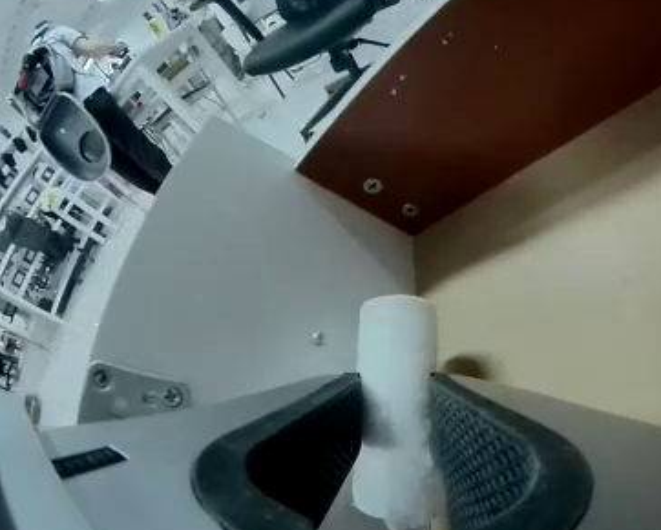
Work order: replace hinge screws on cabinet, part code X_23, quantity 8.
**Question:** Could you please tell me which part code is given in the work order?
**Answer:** X_23

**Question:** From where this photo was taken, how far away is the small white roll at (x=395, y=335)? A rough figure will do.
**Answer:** 11 cm

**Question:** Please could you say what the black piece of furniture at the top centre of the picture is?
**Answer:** An office chair

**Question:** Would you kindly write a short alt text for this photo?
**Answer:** A gripper holds a white cylindrical object beside an open cabinet, with a busy workspace in the background.

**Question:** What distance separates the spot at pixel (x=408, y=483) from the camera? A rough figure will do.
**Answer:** 10 cm

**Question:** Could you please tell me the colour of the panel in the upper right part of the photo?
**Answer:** The panel is a dark reddish brown.

